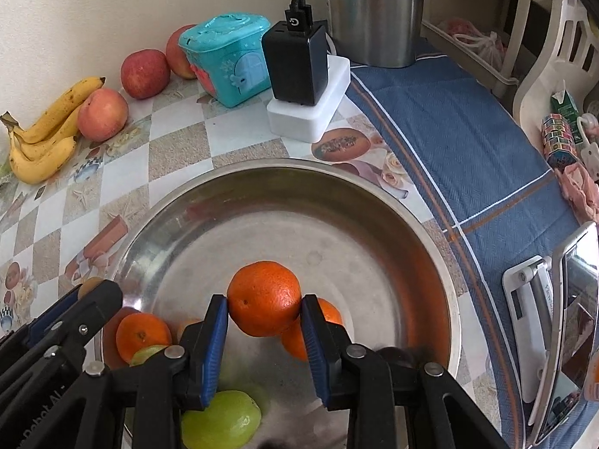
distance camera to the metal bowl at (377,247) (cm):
16
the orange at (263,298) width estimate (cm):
3
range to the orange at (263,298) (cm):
11
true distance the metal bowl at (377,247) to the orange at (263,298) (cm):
9
